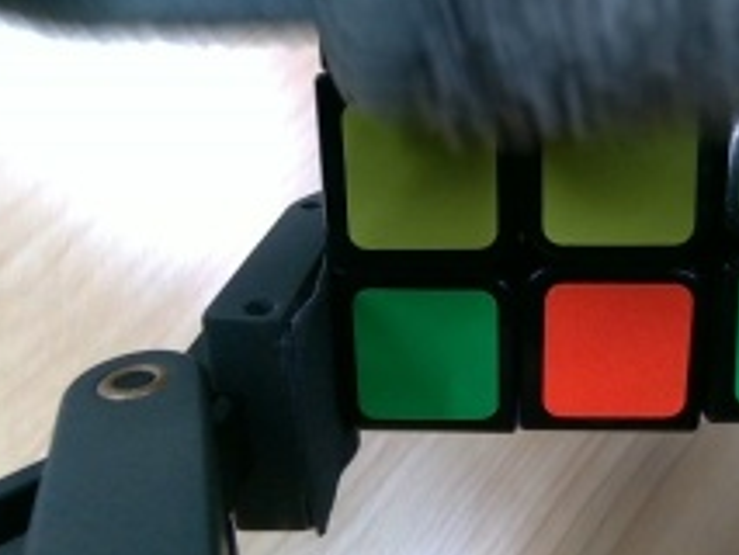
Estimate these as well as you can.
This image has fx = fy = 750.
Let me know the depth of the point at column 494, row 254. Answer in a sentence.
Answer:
The camera sees the point at column 494, row 254 at a depth of 8.1 cm.
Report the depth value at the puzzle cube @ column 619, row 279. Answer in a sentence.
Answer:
In this image, the depth of the puzzle cube @ column 619, row 279 is roughly 7.8 cm.
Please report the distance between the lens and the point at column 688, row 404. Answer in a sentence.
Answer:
From the look of it, the point at column 688, row 404 is 8.1 cm from the camera.
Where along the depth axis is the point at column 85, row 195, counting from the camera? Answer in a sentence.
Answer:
From where the picture was taken, the point at column 85, row 195 is about 24.2 cm away.
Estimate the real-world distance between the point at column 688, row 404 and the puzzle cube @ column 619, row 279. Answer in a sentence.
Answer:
The distance of the point at column 688, row 404 from the puzzle cube @ column 619, row 279 is about 1.7 cm.
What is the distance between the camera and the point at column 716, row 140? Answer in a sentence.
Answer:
From where the picture was taken, the point at column 716, row 140 is about 7.2 cm away.
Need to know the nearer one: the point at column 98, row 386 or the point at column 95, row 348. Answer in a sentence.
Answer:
Looking at the point at column 98, row 386 and the point at column 95, row 348, what sits nearer the lens is the point at column 98, row 386.
